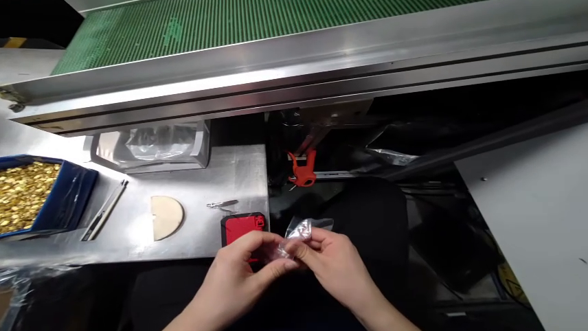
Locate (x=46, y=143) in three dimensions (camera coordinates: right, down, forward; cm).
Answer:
(-55.0, -6.1, 42.3)

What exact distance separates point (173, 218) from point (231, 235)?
0.389ft

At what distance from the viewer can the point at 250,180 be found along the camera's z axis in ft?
1.535

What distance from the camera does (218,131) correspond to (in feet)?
1.803

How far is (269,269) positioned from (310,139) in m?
0.306

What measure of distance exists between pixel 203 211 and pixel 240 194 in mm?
81

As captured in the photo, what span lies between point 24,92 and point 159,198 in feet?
0.992

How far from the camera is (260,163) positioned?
1.602 feet

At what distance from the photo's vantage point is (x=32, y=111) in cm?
25.6

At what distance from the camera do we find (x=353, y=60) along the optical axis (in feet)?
0.767

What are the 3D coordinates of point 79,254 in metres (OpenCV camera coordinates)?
(-0.380, 0.208, 0.381)

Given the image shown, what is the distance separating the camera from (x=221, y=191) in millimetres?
450

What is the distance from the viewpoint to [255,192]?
459 millimetres

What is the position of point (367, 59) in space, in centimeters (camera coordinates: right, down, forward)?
(8.1, -15.7, 23.2)

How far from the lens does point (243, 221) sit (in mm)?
396

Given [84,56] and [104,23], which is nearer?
[84,56]

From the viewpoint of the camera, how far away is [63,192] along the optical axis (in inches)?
13.45

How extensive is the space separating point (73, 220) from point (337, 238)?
45.2 centimetres

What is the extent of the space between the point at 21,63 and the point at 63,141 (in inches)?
13.74
